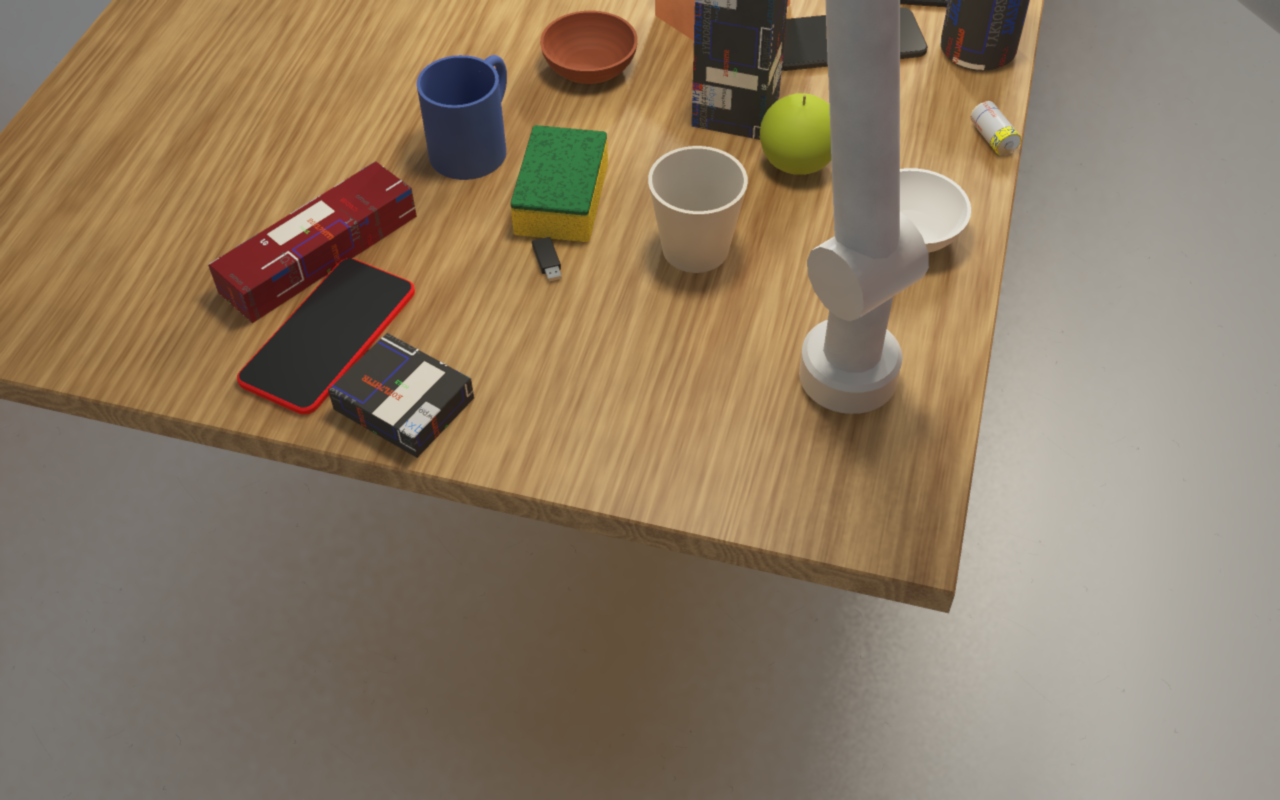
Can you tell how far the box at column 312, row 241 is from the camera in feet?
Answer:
3.9 ft
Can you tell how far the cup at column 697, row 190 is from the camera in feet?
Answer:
4.0 ft
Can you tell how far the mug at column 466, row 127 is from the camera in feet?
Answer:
4.0 ft
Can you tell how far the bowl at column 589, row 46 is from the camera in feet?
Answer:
4.6 ft
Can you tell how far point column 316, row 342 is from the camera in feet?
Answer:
3.8 ft
